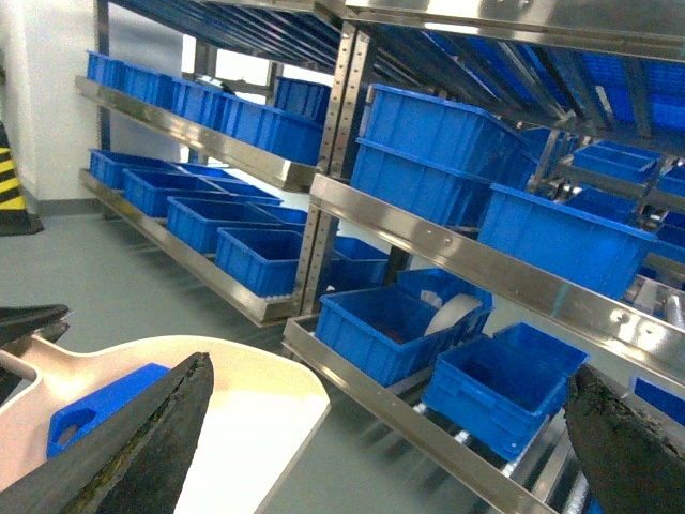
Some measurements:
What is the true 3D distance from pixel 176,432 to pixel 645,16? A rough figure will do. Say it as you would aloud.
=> one thousand nineteen millimetres
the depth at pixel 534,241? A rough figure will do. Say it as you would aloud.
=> nine hundred ninety-two millimetres
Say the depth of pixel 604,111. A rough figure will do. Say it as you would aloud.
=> one thousand four hundred sixty-nine millimetres
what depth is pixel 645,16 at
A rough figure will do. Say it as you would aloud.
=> seven hundred seventy-six millimetres
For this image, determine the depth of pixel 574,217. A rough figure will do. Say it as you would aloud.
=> nine hundred twenty-six millimetres
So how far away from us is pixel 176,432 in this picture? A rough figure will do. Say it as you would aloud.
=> eighty-three millimetres
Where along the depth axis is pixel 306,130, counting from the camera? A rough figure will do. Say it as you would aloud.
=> one thousand five hundred sixty-four millimetres
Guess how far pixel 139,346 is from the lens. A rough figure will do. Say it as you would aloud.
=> three hundred forty-five millimetres
